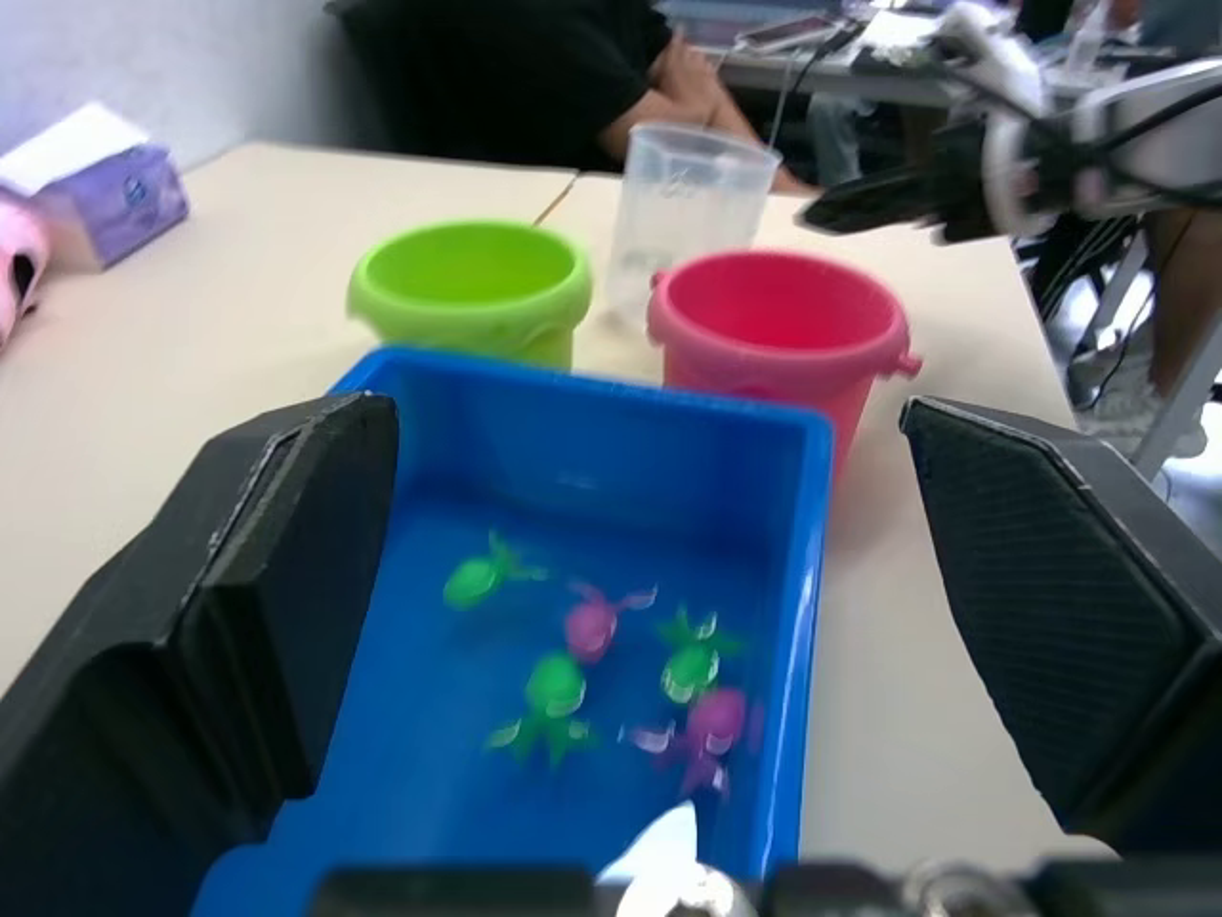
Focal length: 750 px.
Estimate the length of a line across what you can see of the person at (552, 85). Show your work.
Actual size ≈ 48.4 cm
Edge pixels: (369, 85), (722, 85)
Size in pixels = 722 − 369 = 353 px
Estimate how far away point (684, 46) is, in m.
1.026
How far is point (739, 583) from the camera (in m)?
0.290
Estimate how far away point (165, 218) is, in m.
0.619
